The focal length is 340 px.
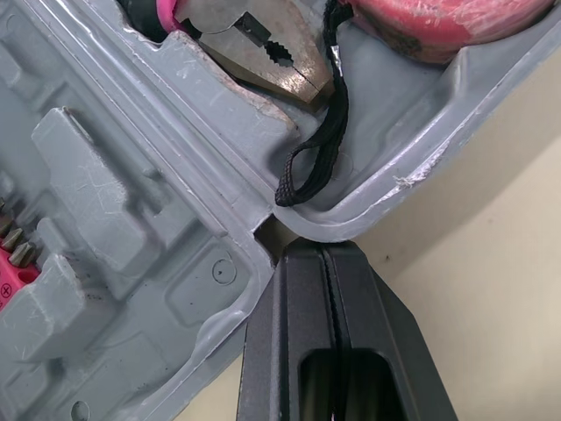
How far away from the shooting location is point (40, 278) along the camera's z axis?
0.114m

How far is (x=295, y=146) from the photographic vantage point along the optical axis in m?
0.093

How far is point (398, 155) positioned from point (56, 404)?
0.139 m

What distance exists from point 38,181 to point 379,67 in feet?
0.416

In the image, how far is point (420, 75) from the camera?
0.092m

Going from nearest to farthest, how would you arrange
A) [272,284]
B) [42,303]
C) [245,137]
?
1. [272,284]
2. [245,137]
3. [42,303]

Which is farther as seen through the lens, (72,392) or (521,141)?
(72,392)

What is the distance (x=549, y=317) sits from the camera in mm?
88

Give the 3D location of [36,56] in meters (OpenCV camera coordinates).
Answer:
(-0.094, -0.058, 0.128)

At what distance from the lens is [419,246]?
0.097 metres

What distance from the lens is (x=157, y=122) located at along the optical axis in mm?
100

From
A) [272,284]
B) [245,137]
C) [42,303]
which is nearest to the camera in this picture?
[272,284]

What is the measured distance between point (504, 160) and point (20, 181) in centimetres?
16.5

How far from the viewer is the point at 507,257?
0.092 metres

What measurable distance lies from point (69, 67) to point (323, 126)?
0.315 feet

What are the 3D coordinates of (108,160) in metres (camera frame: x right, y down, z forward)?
(-0.057, -0.016, 0.111)

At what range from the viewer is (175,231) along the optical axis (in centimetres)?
10.8

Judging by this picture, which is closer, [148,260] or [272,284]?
[272,284]

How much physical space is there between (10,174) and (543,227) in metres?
0.180

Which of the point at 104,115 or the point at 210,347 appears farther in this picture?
the point at 104,115

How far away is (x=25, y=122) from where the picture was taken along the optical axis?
13.0cm

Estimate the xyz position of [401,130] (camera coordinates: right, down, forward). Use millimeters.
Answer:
(31, -22, 92)

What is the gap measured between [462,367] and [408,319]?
41 millimetres
